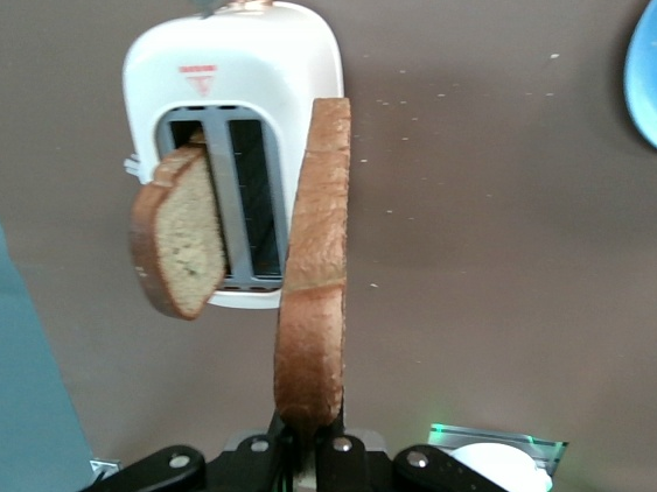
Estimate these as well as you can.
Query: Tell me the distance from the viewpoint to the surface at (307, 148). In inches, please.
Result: 6.6 in.
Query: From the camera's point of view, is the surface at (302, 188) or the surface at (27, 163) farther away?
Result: The surface at (27, 163).
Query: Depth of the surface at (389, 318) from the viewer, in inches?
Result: 22.5 in.
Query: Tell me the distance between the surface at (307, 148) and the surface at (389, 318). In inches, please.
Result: 17.0 in.
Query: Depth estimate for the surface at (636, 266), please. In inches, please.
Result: 19.2 in.
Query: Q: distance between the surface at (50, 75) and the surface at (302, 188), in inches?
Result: 17.5 in.
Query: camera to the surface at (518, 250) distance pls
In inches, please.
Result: 19.6 in.
